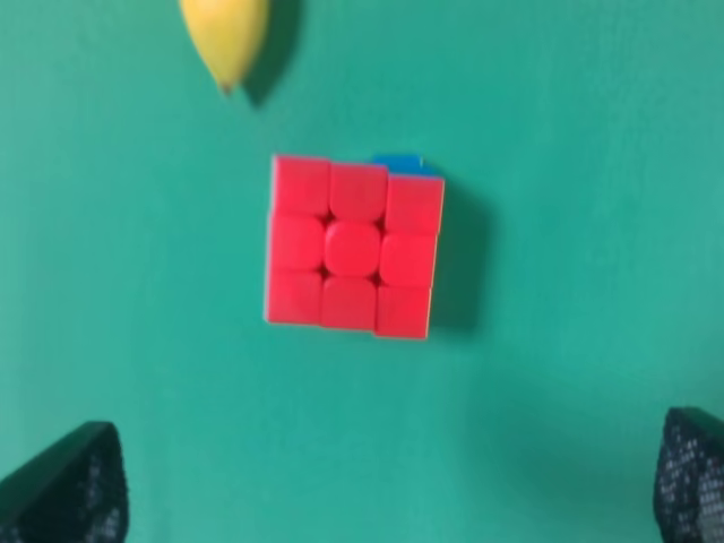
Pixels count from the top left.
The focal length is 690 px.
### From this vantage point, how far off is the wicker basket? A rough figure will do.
Not in the image.

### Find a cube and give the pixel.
x=353, y=248

